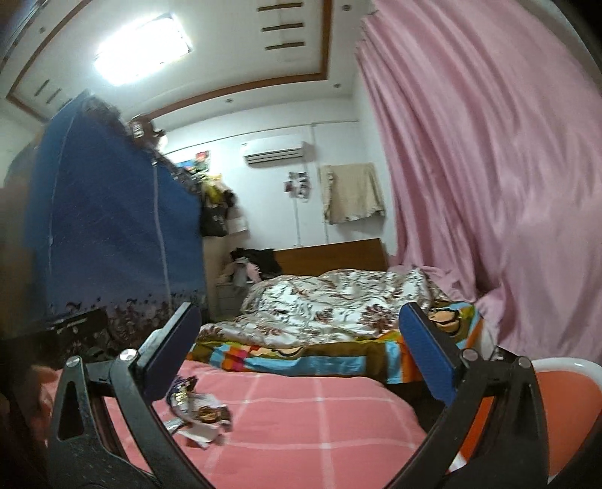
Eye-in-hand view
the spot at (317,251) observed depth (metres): 2.75
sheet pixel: (301,421)
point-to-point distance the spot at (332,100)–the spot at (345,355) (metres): 3.61
